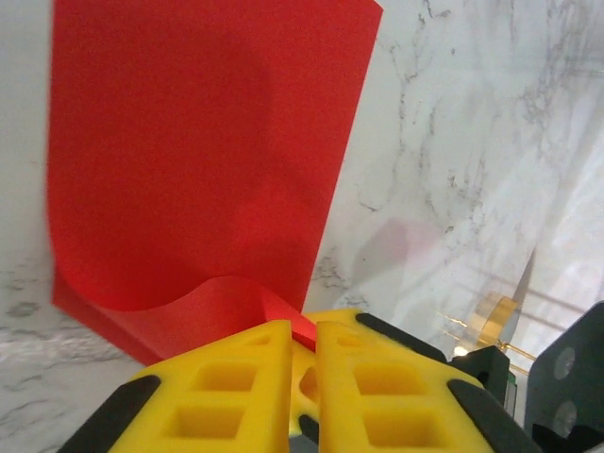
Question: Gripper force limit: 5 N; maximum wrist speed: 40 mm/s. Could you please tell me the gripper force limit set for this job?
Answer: 5 N

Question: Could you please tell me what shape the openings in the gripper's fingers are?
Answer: The openings are roughly rectangular with rounded corners.

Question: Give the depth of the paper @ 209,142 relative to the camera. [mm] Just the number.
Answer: 105

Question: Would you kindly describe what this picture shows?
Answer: A yellow and black gripper is at the curled edge of a red sheet lying on a white, grey-veined surface, with a small gold-coloured object off to the right.

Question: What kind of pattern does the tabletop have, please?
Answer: Grey marble-like veining on white

